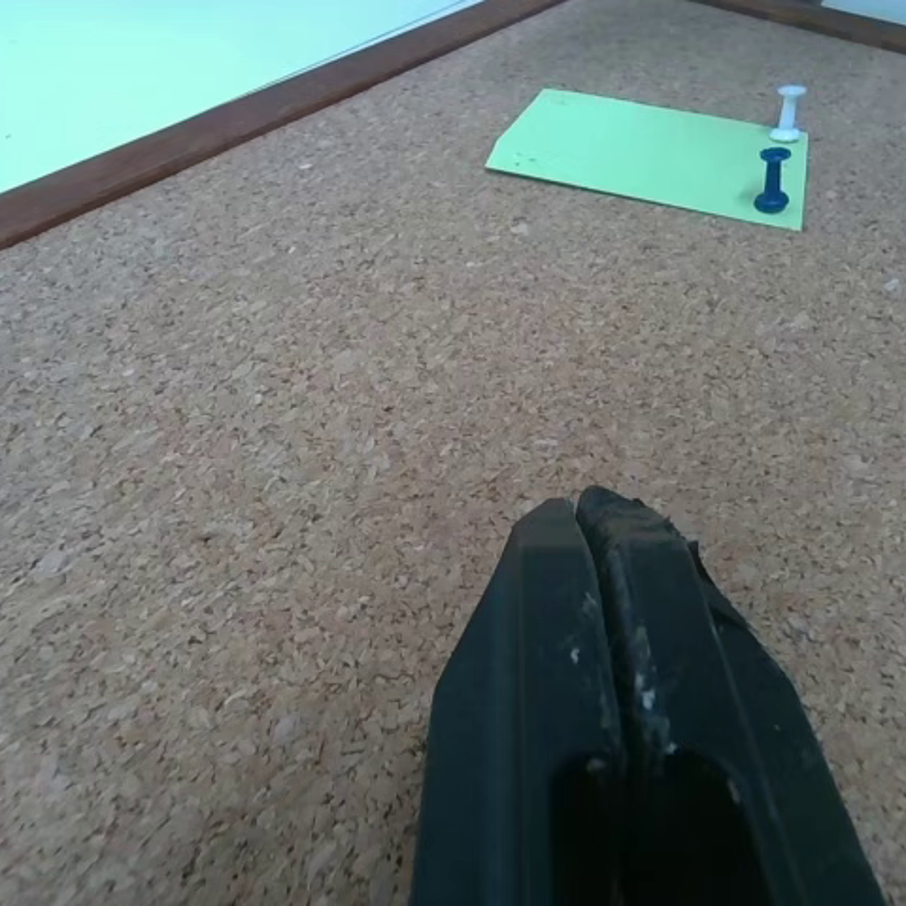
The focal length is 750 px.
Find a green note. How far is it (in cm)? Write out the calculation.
Location: (663, 155)
Opposite edges: (511, 126), (804, 182)
Apparent size = √((804 − 511)² + (182 − 126)²) = 298 px
Physical size ≈ 7.3 cm
Distance from the camera = focal length × physical size / apparent size = 750 × 7.3 / 298 = 18.4 cm
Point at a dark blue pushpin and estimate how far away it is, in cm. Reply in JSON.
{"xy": [772, 199], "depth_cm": 16.3}
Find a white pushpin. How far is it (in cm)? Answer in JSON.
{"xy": [786, 133], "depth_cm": 18.6}
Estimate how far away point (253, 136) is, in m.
0.18
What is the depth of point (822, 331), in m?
0.14
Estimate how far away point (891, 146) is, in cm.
18.6
